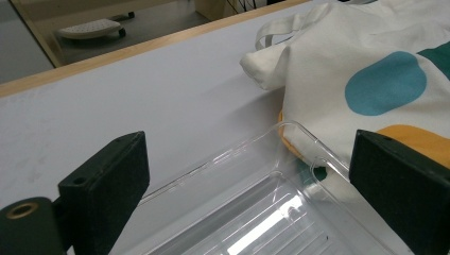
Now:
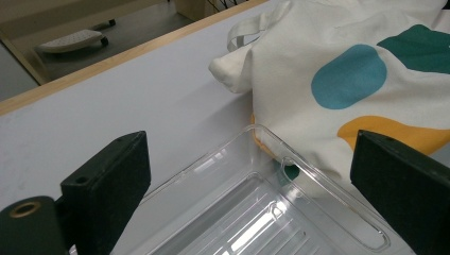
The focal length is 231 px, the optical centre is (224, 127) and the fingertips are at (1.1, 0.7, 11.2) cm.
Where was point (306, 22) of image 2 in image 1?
[347, 25]
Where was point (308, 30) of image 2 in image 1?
[348, 32]
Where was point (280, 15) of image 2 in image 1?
[317, 16]
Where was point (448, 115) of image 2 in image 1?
out of view
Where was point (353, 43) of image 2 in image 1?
[394, 49]
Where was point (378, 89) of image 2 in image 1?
[415, 99]
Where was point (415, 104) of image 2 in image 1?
out of view
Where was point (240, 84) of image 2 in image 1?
[271, 81]
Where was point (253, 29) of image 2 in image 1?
[285, 28]
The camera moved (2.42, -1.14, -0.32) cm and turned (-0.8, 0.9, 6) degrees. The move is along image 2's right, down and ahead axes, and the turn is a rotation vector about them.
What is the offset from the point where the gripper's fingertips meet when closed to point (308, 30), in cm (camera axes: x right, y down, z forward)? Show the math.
Same point in image 1: (348, 32)
Lens distortion: small
Corrected for the turn = (348, 32) rotated by (0.8, -0.9, -6) degrees = (333, 17)
Parallax in x = 333 − 308 = 25 px
Pixels from centre = 333 − 224 = 109 px
Depth = (focal length × move right − pixels from centre × move ahead) ÷ parallax = (231 × 2.42 − 109 × (-0.32)) ÷ 25 = (559.02 − (-34.88)) ÷ 25 = 593.9 ÷ 25 = 23.8 cm
Right of the camera ≈ 8.8 cm
Down from the camera ≈ -10.1 cm
From the fingertips = (right, down, depth) − fingertips = (8.8, -10.1, 23.8) − (1.1, 0.7, 11.2) = (7.7, -10.8, 12.6) cm
Between the fingers? no
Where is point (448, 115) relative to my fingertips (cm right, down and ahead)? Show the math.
Same point in image 1: out of view, so can't triangulate
Estimated depth ≈ 19.8 cm
Right of the camera ≈ 19.5 cm
Down from the camera ≈ -1.0 cm
From the fingertips = (right, down, depth) − fingertips = (19.5, -1.0, 19.8) − (1.1, 0.7, 11.2) = (18.4, -1.7, 8.6) cm
Between the fingers? no
